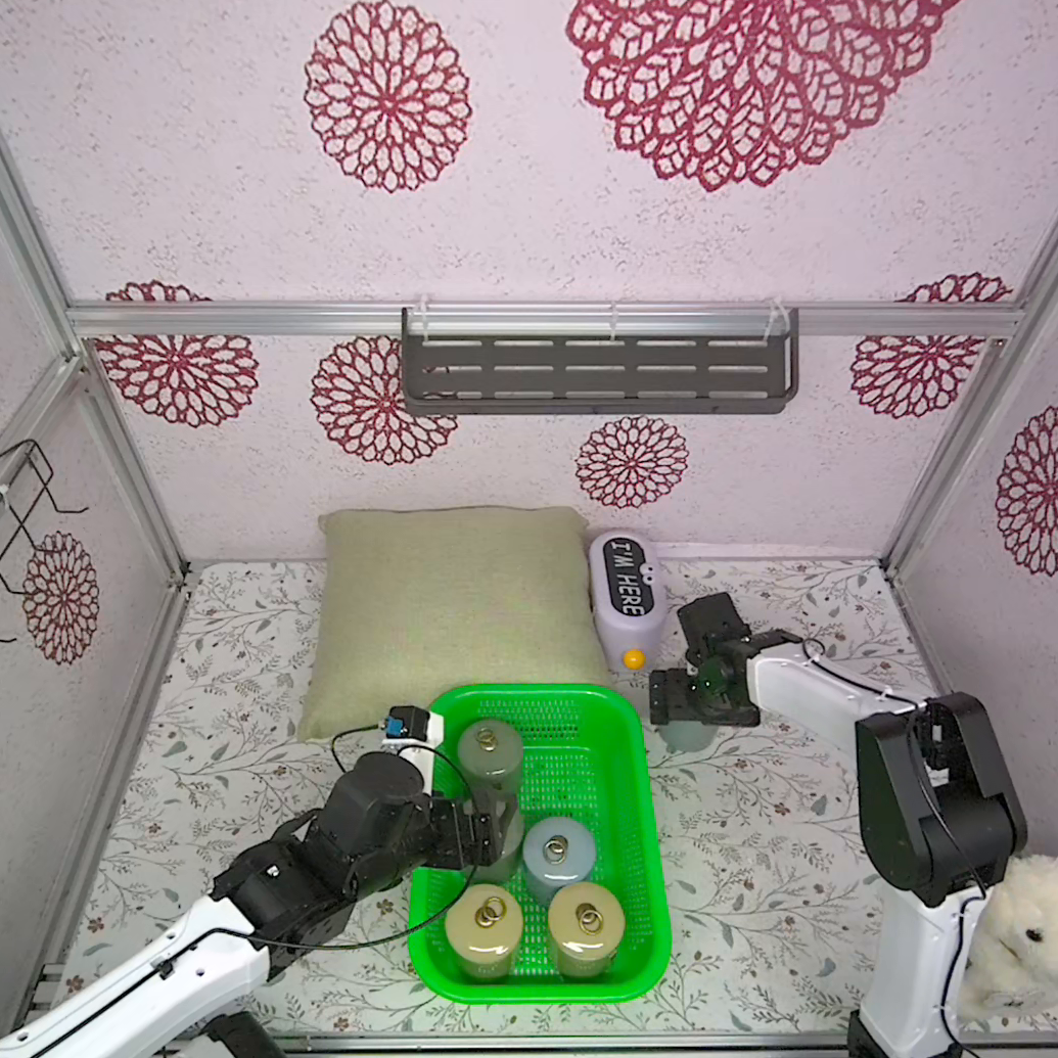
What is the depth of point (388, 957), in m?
0.85
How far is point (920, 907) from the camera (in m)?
0.56
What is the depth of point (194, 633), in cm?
115.7
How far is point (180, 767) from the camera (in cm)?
100.6
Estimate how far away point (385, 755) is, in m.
0.61
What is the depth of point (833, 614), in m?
1.18
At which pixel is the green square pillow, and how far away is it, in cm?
(489, 597), 101.9 cm
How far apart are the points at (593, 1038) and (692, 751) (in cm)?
37.7
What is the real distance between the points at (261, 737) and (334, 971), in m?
0.34
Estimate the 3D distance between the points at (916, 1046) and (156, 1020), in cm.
59.0
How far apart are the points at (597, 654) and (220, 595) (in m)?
0.61
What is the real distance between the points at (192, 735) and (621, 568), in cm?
63.8
